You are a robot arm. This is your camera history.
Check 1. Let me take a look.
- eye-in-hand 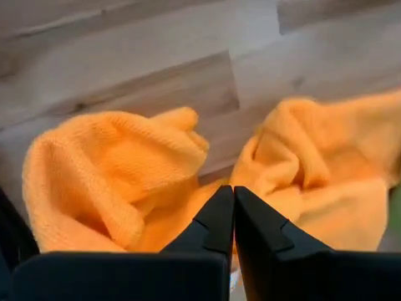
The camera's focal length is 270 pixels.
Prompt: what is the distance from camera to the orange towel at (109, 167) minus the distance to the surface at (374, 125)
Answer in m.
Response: -0.063

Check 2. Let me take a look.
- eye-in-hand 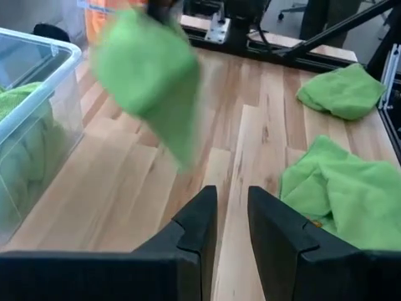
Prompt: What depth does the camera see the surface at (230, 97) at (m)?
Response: 0.587

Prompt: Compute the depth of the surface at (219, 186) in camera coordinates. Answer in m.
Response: 0.427

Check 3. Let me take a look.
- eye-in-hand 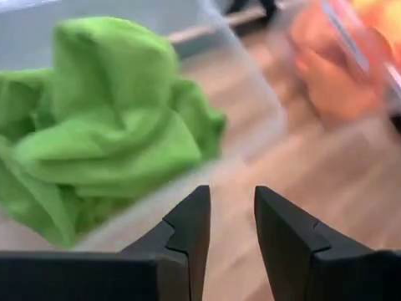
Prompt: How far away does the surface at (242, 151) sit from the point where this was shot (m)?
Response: 0.384

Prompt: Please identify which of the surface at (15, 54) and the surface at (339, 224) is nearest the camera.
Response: surface at (15, 54)

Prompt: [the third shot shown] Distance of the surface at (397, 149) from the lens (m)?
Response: 0.483

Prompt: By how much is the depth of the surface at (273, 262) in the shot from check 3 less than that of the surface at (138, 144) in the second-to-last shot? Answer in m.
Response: 0.383

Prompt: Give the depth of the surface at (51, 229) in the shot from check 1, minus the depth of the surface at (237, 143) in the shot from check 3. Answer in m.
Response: -0.253

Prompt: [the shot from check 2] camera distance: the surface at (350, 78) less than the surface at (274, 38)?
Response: Yes.

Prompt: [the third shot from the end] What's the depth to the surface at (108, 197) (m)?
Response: 0.150

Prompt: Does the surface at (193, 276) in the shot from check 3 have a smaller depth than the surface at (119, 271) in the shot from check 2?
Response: No.

